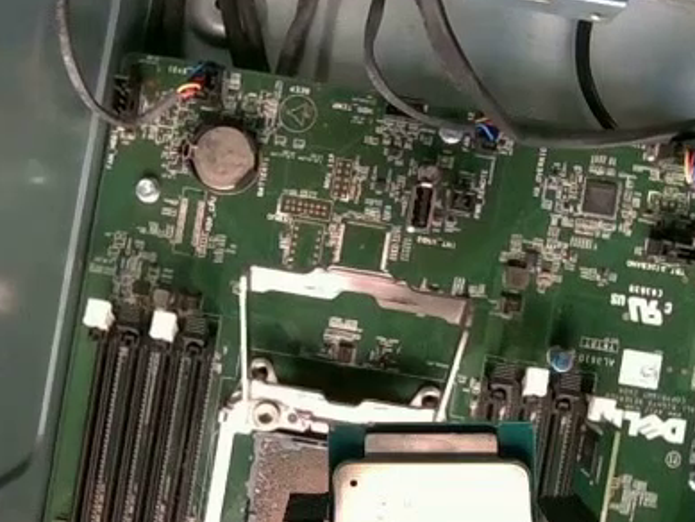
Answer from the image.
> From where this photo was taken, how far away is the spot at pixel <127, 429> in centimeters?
Approximately 23.2 cm.
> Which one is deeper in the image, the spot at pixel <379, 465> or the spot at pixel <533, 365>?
The spot at pixel <533, 365>.
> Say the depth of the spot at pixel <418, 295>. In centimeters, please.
Approximately 23.0 cm.
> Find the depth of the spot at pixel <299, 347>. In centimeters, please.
Approximately 23.2 cm.
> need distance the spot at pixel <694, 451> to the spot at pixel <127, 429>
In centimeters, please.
Approximately 18.4 cm.
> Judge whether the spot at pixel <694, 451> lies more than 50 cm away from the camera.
No.
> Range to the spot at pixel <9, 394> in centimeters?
Approximately 20.8 cm.
